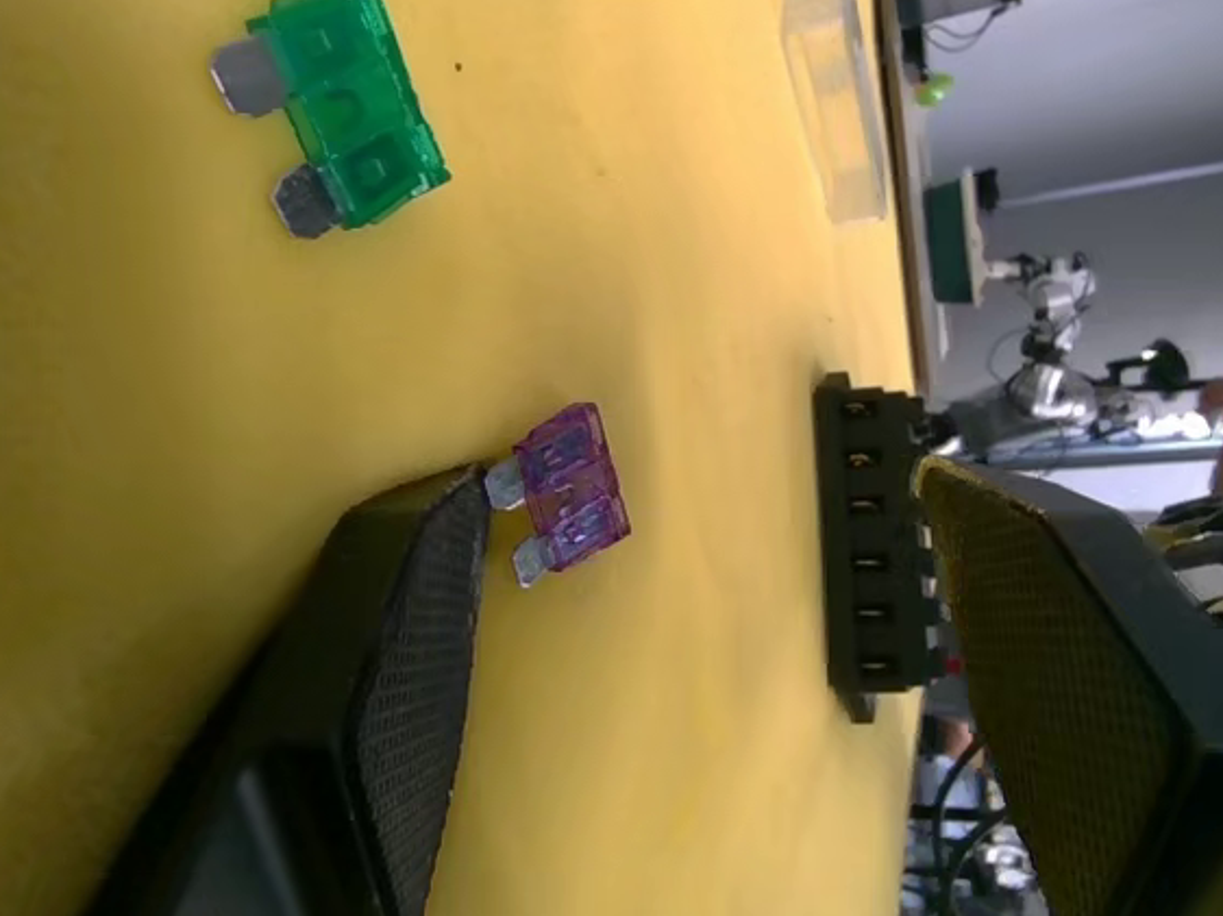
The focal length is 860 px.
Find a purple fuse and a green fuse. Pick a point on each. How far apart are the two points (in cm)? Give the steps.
Purple fuse: pixel (560, 473), depth ≈ 9.8 cm
Green fuse: pixel (323, 59), depth ≈ 7.0 cm
Gap in the image plane ≈ 4.0 cm
Depth gap = 9.8 - 7.0 = 2.8 cm
Straight-line distance = √(gap in the image plane² + depth gap²) = √(4.0² + 2.8²) = 4.9 cm
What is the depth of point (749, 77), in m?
0.219
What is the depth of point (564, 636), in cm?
10.6
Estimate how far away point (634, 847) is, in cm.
11.7
